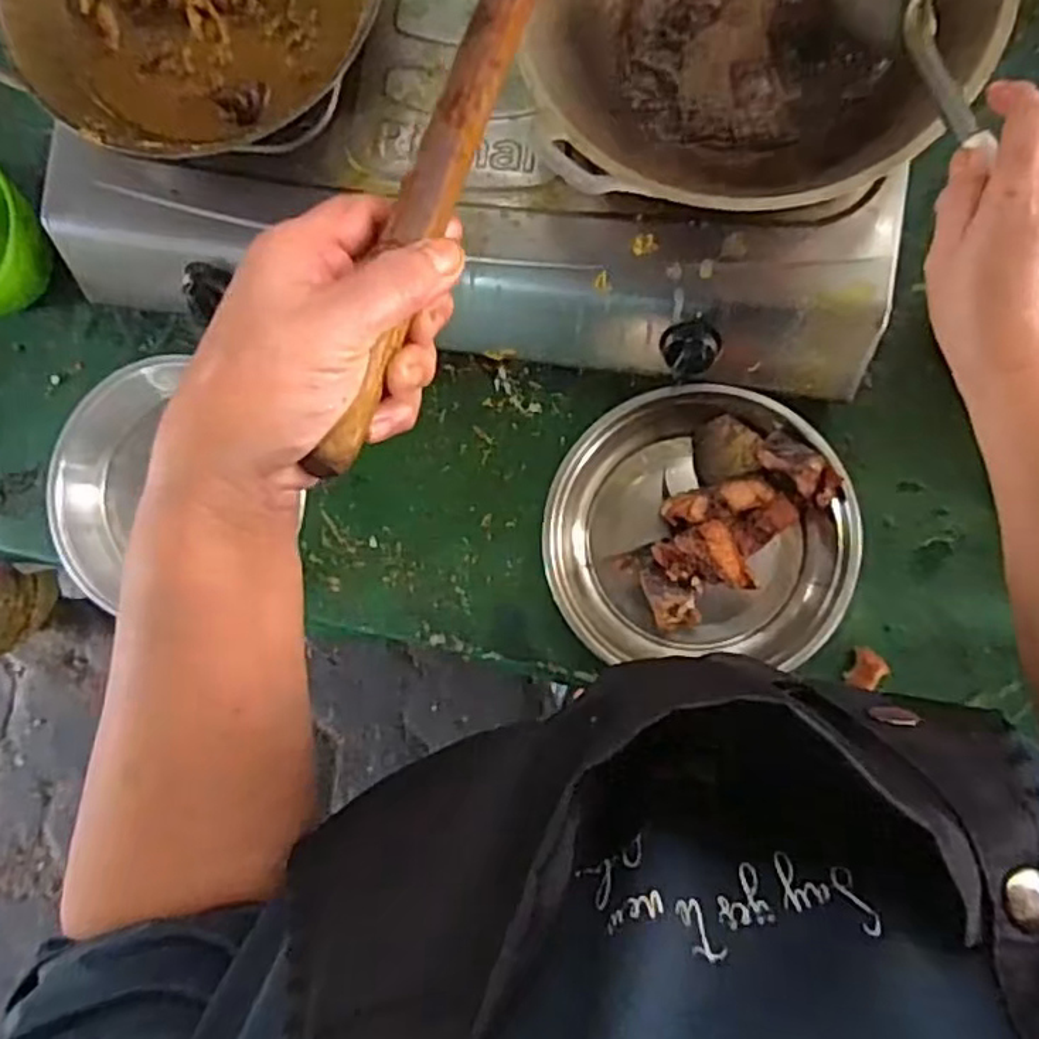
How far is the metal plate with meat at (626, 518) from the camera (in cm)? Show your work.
Edge pixels: (540, 534), (864, 534)
Actual size ~ 27.9 cm
Size in the image = 864 - 540 = 324 px
Focal length ~ 810 px
Distance from the camera = focal length * actual size / size in the image = 810 * 27.9 / 324 = 69.8 cm
